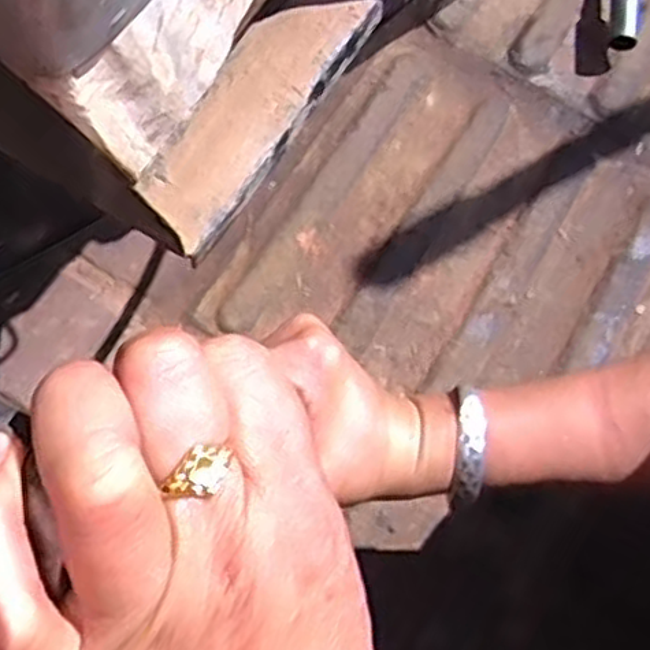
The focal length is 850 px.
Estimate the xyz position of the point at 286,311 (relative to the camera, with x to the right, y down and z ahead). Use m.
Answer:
(-0.027, -0.011, 0.612)

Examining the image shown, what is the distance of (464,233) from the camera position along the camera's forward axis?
63.8 cm

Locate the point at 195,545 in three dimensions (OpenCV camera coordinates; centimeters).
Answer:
(-2.6, 4.4, 18.1)

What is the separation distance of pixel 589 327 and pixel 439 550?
0.619ft

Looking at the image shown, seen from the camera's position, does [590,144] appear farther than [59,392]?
Yes

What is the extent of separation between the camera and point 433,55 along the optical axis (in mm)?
676

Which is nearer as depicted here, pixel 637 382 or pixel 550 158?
pixel 637 382

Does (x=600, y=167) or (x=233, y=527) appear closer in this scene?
(x=233, y=527)

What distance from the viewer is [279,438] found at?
0.647 feet

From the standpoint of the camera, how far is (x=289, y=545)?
0.19 m

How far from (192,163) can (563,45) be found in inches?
20.78

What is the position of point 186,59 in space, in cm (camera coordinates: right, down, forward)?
(-3.3, -6.3, 19.9)

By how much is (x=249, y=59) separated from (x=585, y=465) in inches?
8.90

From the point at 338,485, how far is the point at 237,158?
0.16 m

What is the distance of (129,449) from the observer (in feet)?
0.55

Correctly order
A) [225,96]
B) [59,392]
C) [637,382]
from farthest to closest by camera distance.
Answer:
[637,382], [225,96], [59,392]

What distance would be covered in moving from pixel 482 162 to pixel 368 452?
1.178 ft

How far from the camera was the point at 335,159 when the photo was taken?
0.65 metres

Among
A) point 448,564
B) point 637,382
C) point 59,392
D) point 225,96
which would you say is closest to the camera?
point 59,392

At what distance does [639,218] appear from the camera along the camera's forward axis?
2.116 feet

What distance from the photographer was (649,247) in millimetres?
637

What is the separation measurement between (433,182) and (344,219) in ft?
0.24

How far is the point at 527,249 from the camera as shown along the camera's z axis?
629mm
